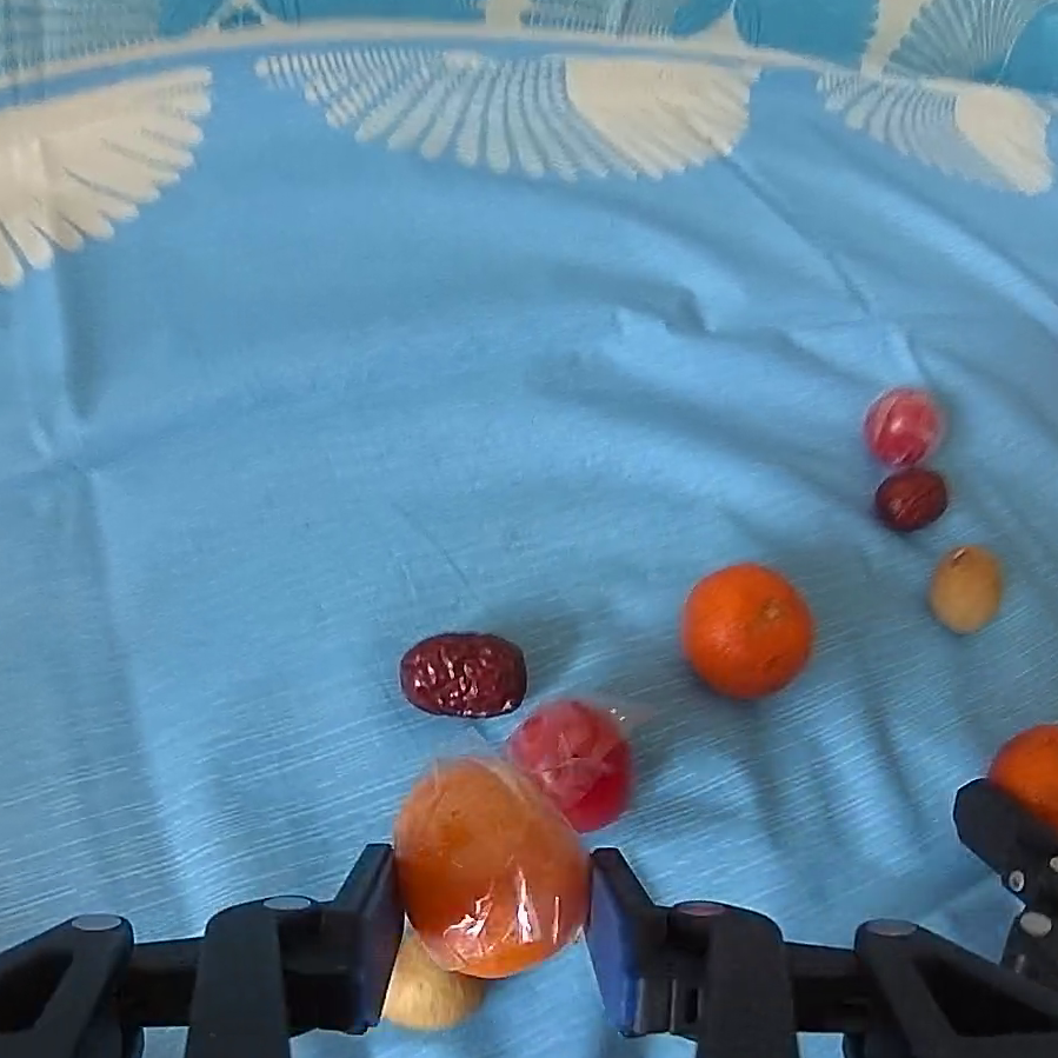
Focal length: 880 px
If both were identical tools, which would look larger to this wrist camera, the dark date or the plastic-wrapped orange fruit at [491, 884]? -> the plastic-wrapped orange fruit
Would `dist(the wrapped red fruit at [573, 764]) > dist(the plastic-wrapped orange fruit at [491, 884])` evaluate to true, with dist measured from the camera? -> yes
